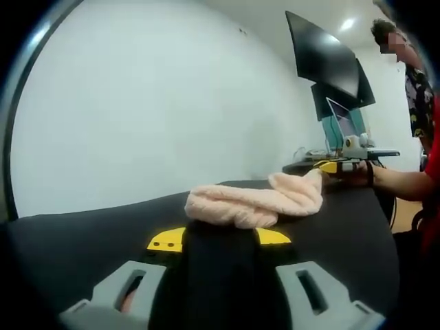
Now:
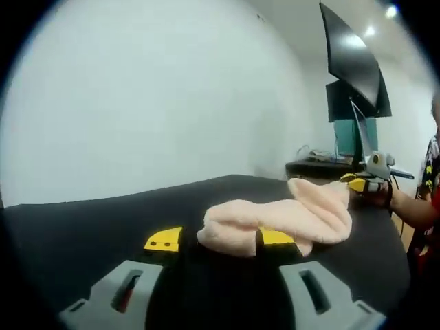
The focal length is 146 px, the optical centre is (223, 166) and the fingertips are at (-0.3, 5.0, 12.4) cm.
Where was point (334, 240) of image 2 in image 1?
[299, 212]
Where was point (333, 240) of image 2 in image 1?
[298, 212]
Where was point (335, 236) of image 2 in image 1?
[301, 209]
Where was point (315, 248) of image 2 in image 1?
[283, 218]
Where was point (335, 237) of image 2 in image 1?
[300, 210]
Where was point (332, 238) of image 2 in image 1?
[297, 210]
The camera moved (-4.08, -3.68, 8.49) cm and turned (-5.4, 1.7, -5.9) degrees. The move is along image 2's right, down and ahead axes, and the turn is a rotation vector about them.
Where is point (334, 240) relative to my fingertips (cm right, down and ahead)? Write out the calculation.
Same point in image 1: (299, 212)
Lens distortion: too large to triangulate
Depth by eye: about 14.0 cm
Right of the camera: about 15.5 cm
Down from the camera: about 10.4 cm
From the fingertips = (right, down, depth) - fingertips = (15.5, 10.4, 14.0) - (-0.3, 5.0, 12.4) = (15.8, 5.4, 1.6) cm
Between the fingers? no
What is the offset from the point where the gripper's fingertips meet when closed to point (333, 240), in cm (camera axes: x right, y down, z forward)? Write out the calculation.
Same point in image 1: (298, 212)
Lens distortion: too large to triangulate
Depth by eye: about 14.0 cm
Right of the camera: about 15.4 cm
Down from the camera: about 10.3 cm
From the fingertips = (right, down, depth) - fingertips = (15.4, 10.3, 14.0) - (-0.3, 5.0, 12.4) = (15.7, 5.3, 1.6) cm
Between the fingers? no
